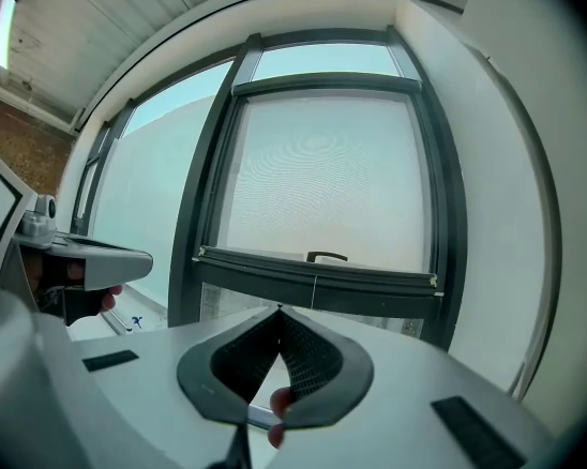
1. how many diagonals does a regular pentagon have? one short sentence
A regular pentagon has five diagonals.
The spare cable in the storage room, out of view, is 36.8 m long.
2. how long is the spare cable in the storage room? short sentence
The spare cable is 36.8 m long.
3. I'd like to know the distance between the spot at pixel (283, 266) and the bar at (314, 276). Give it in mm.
About 98 mm
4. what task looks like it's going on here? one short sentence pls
Someone seems to be handling a hand-held gripper near a window, but the exact task isn't clear.
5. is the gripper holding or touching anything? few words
No object visible in its jaws.
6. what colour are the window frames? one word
Black
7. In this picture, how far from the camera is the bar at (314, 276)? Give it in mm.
About 458 mm
